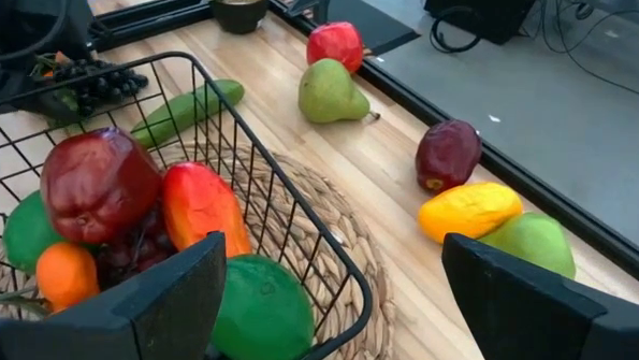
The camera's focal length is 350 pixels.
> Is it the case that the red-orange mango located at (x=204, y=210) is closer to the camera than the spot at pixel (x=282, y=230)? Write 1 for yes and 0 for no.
1
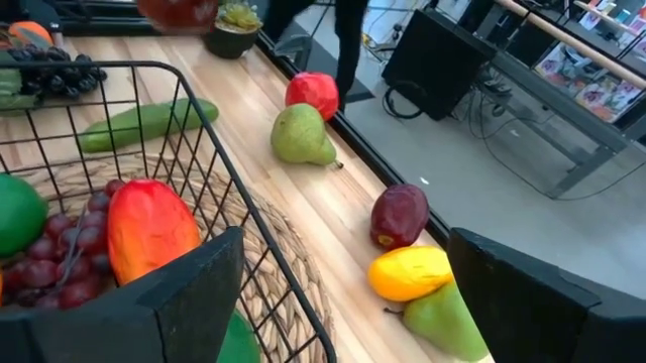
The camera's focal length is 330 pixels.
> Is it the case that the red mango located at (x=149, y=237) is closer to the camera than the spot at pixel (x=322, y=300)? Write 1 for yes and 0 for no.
1
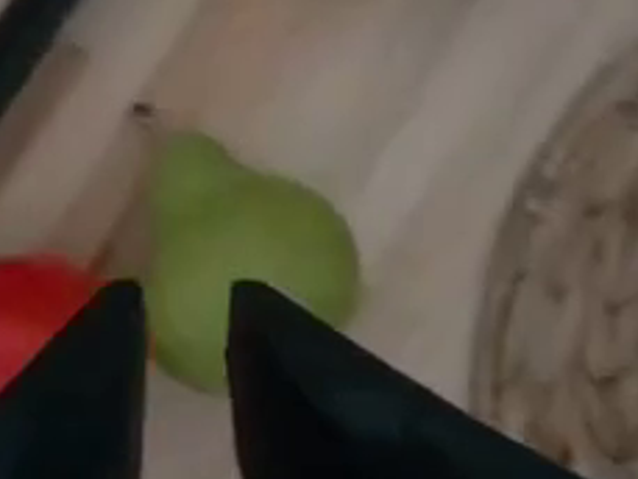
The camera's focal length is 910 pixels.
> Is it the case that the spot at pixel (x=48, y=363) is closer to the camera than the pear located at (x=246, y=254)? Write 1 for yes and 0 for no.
1
